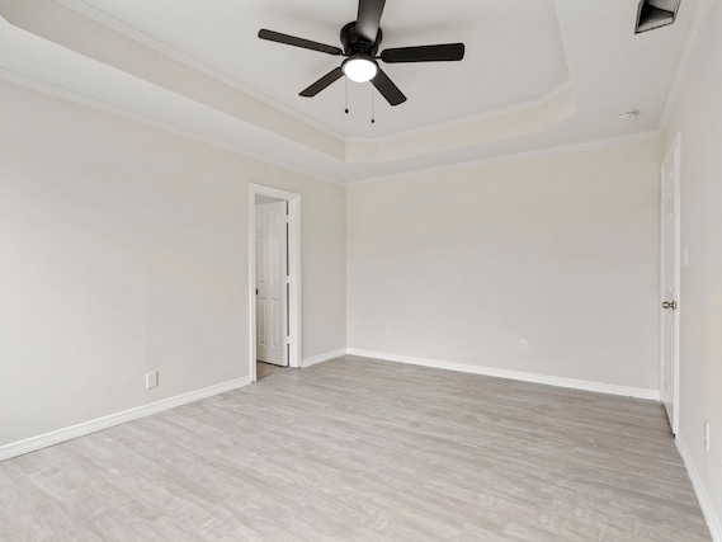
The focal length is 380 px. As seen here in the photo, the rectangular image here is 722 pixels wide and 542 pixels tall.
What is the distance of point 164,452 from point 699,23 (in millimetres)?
3996

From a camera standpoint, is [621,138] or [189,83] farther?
[621,138]

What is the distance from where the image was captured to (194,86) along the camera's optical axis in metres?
2.81

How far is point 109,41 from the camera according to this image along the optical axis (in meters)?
2.33

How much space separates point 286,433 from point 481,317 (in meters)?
2.62

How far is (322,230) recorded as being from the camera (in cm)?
509

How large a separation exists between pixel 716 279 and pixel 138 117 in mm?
3930

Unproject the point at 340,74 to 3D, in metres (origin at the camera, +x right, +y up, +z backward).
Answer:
(-0.13, 1.25, -2.39)

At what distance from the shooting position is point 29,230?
8.21ft

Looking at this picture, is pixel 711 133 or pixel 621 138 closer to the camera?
pixel 711 133

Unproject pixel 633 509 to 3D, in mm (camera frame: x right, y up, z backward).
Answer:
(1392, -1218, -1939)

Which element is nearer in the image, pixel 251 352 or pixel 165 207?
pixel 165 207

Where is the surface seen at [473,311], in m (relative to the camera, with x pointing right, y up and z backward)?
(1.34, -0.48, -4.47)

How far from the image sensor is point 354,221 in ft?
17.7

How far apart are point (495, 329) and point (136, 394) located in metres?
3.65

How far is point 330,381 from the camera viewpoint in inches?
164

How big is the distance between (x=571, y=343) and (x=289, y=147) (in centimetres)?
355

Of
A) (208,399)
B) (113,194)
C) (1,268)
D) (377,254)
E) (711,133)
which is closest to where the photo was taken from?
(711,133)

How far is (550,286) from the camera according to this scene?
4.04 m

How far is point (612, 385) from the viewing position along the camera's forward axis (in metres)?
3.72

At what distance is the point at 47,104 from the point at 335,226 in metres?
3.31

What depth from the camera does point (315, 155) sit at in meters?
4.14

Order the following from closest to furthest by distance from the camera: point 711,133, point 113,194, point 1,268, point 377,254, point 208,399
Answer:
point 711,133
point 1,268
point 113,194
point 208,399
point 377,254
